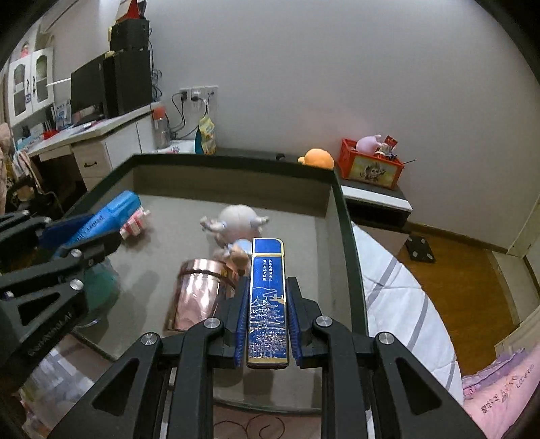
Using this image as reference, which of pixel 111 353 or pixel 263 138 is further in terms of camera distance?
pixel 263 138

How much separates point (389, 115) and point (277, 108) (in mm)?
646

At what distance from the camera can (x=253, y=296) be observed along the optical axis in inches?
4.07

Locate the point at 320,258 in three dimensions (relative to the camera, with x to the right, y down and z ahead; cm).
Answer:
(5.4, 2.7, 19.9)

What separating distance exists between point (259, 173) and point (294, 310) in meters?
0.19

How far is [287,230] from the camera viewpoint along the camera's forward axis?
0.750 feet

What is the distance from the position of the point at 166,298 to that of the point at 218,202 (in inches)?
5.46

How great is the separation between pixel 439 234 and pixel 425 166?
2.340 feet

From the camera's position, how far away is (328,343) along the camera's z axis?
0.215 ft

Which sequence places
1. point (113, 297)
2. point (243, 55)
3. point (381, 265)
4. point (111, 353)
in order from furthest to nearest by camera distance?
point (243, 55) > point (381, 265) > point (113, 297) > point (111, 353)

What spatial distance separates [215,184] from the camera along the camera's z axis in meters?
0.25

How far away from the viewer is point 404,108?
0.84 metres

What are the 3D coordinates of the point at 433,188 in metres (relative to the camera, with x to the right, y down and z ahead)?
(1.214, -0.309, 1.120)

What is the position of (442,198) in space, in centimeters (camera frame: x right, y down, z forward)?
(135.0, -25.3, 114.1)

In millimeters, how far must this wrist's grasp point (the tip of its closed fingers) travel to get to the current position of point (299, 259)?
78

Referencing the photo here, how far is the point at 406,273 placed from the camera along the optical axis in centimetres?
19.0

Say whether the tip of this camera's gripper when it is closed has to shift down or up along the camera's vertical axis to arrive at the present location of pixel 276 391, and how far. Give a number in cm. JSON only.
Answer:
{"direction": "down", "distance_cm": 7.2}

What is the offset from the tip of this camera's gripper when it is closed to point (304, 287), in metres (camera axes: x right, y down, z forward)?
(0.033, 0.013, 0.046)

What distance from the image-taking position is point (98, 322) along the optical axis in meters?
0.13

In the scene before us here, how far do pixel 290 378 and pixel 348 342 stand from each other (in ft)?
0.28

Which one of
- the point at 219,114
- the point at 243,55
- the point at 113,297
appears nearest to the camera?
the point at 113,297

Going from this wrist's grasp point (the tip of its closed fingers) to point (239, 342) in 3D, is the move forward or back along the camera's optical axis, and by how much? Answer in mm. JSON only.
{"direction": "back", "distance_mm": 57}

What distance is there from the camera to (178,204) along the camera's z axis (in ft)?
0.82

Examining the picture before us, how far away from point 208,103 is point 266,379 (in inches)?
49.69

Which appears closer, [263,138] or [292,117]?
[292,117]

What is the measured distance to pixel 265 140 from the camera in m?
1.14
